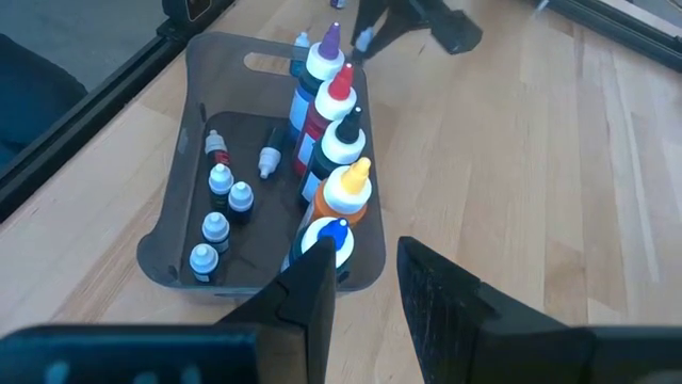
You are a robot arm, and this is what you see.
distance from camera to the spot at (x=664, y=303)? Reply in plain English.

The range from the camera to the spot at (x=664, y=303) is 34.9 cm.

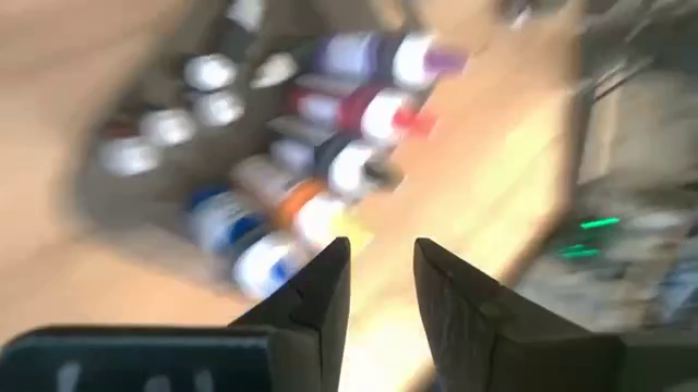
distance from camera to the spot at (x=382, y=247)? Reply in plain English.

The range from the camera to the spot at (x=382, y=247) is 40.4 cm.

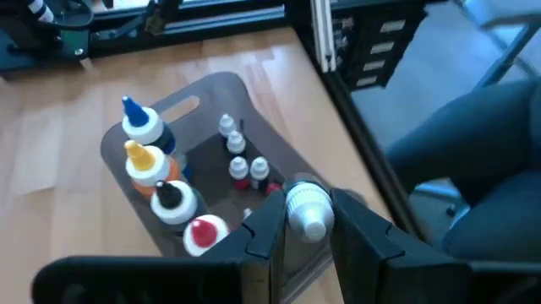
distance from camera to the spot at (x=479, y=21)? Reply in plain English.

The range from the camera to the spot at (x=479, y=21) is 63.0 cm.

